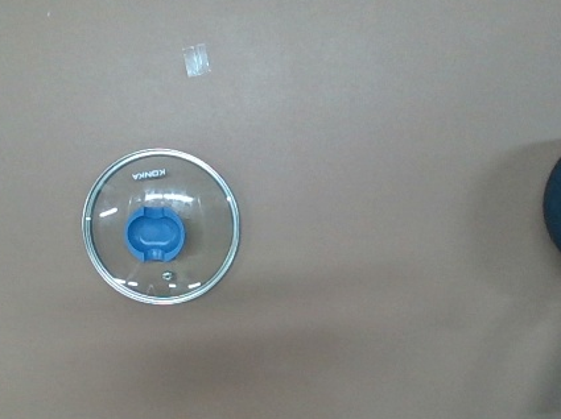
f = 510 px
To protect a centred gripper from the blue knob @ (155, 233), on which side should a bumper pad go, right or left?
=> left
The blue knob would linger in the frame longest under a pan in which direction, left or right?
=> left
